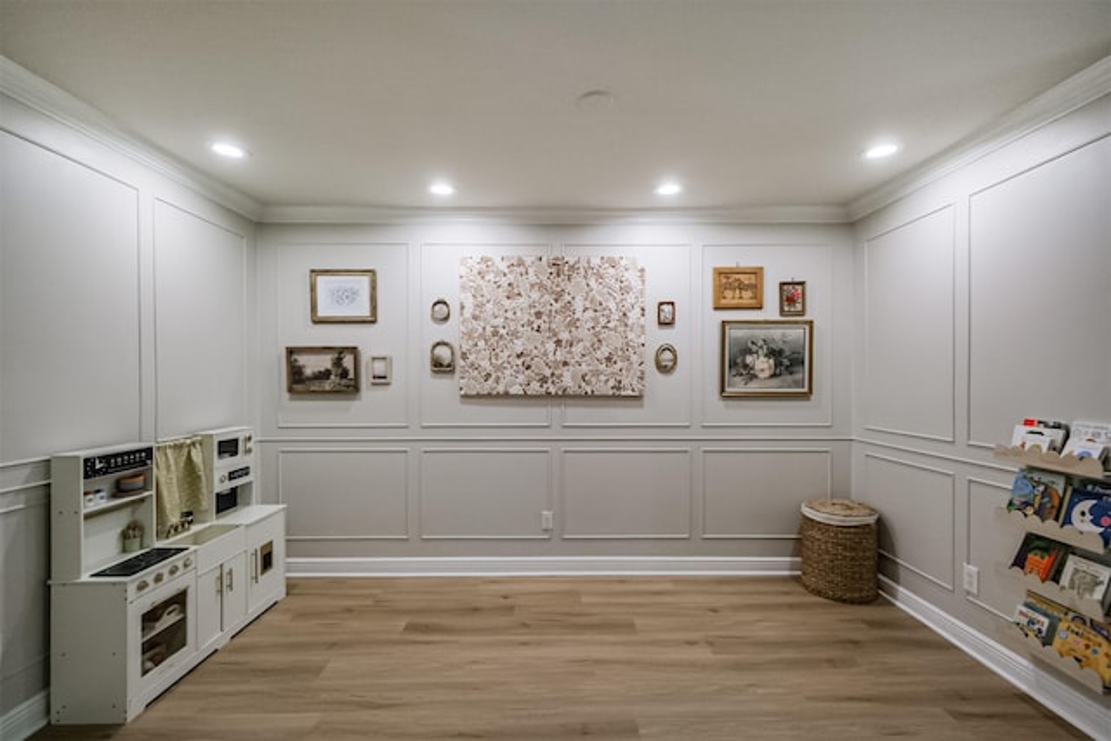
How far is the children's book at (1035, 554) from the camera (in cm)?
220.1
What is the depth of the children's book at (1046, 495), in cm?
215.2
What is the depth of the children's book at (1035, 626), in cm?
219.3
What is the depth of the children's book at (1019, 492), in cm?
225.2
